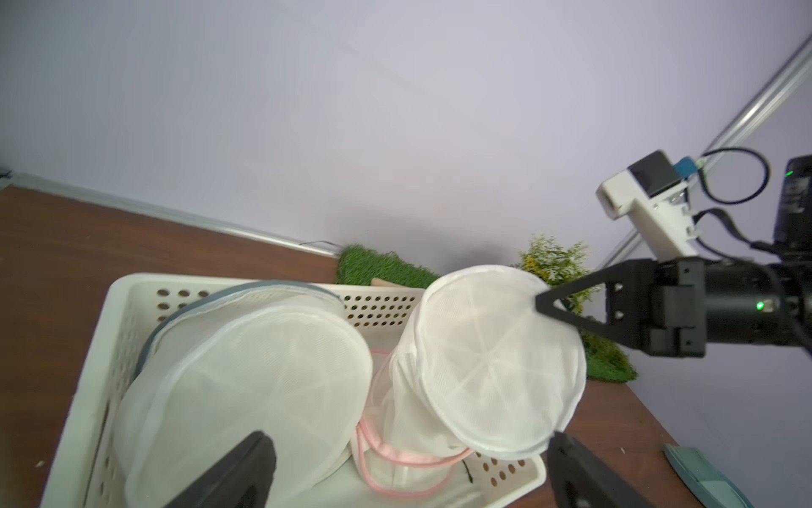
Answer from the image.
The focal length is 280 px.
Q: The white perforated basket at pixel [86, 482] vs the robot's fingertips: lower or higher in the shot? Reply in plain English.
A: In the shot, the white perforated basket at pixel [86, 482] appears lower than the robot's fingertips.
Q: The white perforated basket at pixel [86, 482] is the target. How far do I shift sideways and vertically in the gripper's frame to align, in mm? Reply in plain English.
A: The alignment correction needed for the white perforated basket at pixel [86, 482] in the gripper's frame is 162 millimetres to the left and 62 millimetres down.
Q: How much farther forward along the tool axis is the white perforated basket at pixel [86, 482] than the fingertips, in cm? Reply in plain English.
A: Counting only the direction the gripper points, the white perforated basket at pixel [86, 482] is ahead of the jaw tips by 2.1 centimetres.
